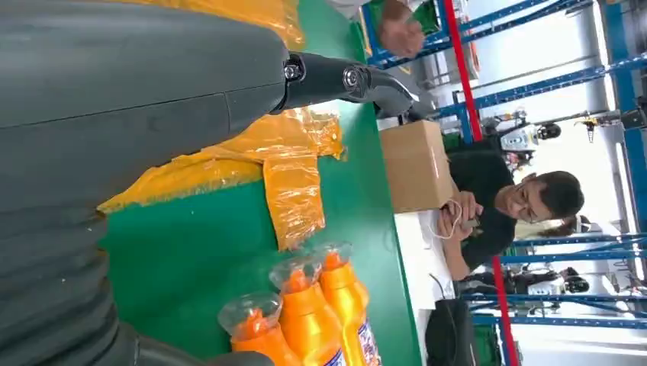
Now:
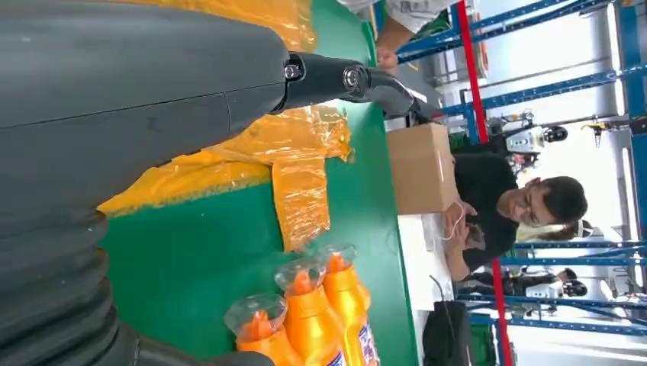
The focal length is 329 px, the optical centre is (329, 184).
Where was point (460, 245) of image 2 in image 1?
[459, 244]
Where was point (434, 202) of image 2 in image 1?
[430, 199]
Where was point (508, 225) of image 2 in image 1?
[506, 221]
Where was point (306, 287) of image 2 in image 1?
[301, 284]
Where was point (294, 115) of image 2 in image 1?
[285, 114]
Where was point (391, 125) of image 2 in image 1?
[384, 124]
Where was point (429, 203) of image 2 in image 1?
[425, 200]
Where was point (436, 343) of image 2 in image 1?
[438, 342]
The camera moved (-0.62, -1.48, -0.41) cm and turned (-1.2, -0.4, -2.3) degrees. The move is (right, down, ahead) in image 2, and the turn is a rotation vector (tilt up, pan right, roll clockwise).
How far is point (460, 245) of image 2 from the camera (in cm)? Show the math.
In image 1: (459, 244)
Lens distortion: small
With the camera's turn undone = (459, 244) rotated by (1.2, 0.4, 2.3) degrees = (459, 242)
Parallax in y = 242 − 245 = -3 px, too small to triangulate
Depth ≈ 123.1 cm
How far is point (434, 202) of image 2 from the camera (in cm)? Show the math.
In image 1: (430, 199)
Lens distortion: small
With the camera's turn undone = (430, 199) rotated by (1.2, 0.4, 2.3) degrees = (432, 196)
Parallax in y = 196 − 202 = -6 px, too small to triangulate
Depth ≈ 77.8 cm
